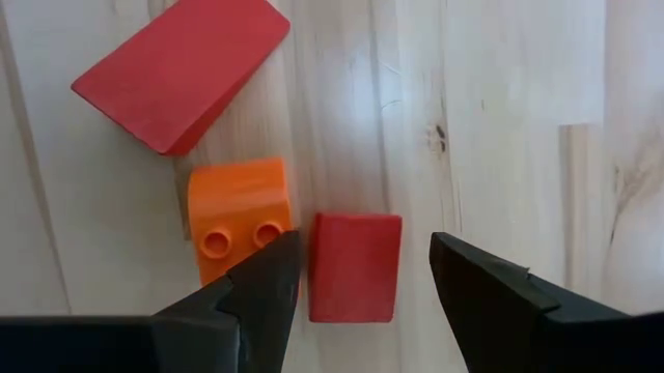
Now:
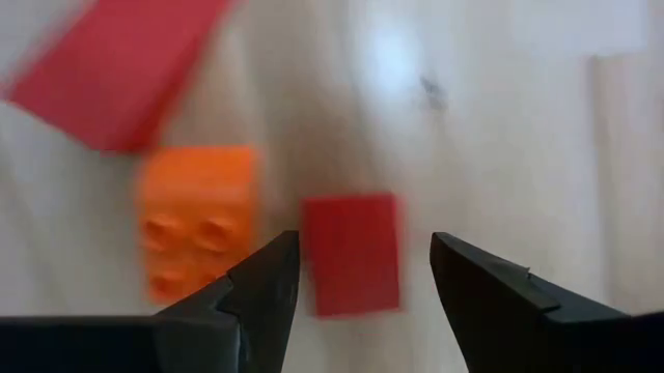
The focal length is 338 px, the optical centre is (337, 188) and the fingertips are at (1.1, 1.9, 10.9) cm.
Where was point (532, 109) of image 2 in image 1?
[517, 161]
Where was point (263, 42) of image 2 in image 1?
[302, 77]
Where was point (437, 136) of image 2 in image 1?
[441, 174]
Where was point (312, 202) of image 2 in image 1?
[328, 216]
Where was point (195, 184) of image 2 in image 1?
[238, 194]
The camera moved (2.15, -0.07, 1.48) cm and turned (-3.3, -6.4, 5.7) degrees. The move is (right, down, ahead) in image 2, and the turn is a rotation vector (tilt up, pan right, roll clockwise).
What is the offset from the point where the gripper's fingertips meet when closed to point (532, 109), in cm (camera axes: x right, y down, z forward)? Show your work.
Match in image 1: (517, 161)
Lens distortion: small
Without the rotation = (517, 161) rotated by (3.3, 6.4, -5.7) degrees = (565, 118)
Disparity in x = 565 - 532 = 33 px
Pixels from centre = 565 - 337 = 228 px
Depth = (focal length * move right - pixels from centre * move ahead) / disparity = (338 * 2.15 - 228 * 1.48) / 33 = (726.7 - 337.44) / 33 = 389.26 / 33 = 11.8 cm
Right of the camera = (x - centre x) * depth / focal length = (532 - 337) * 11.8 / 338 = 6.8 cm
Down from the camera = (y - centre y) * depth / focal length = (109 - 188) * 11.8 / 338 = -2.8 cm
Offset = (right, down, depth) - fingertips = (6.8, -2.8, 11.8) - (1.1, 1.9, 10.9) = (5.7, -4.7, 0.9) cm
Would closing now pinch that exact spot? no
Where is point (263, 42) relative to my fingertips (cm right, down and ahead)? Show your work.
Match in image 1: (302, 77)
Lens distortion: small
Without the rotation = (302, 77) rotated by (3.3, 6.4, -5.7) degrees = (328, 58)
Disparity in x = 328 - 263 = 65 px
Pixels from centre = 328 - 337 = -9 px
Depth = (focal length * move right - pixels from centre * move ahead) / disparity = (338 * 2.15 - (-9) * 1.48) / 65 = (726.7 - (-13.32)) / 65 = 740.02 / 65 = 11.4 cm
Right of the camera = (x - centre x) * depth / focal length = (263 - 337) * 11.4 / 338 = -2.5 cm
Down from the camera = (y - centre y) * depth / focal length = (42 - 188) * 11.4 / 338 = -4.9 cm
Offset = (right, down, depth) - fingertips = (-2.5, -4.9, 11.4) - (1.1, 1.9, 10.9) = (-3.6, -6.8, 0.5) cm
Would closing now pinch that exact spot? no
